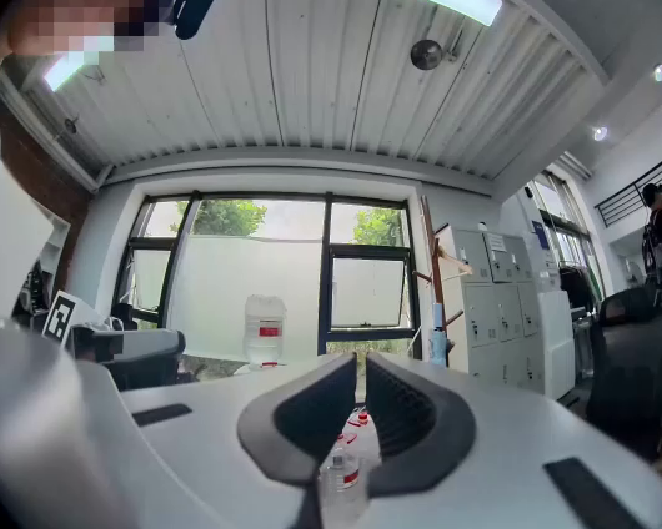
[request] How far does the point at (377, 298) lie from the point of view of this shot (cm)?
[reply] 196.3 centimetres.
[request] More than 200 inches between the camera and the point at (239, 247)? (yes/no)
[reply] No.
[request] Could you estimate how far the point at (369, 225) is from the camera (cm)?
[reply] 211.9 centimetres.
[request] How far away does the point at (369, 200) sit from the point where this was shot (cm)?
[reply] 216.7 centimetres.
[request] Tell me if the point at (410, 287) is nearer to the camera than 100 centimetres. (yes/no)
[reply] No.
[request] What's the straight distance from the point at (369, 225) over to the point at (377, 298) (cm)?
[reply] 84.7 centimetres.
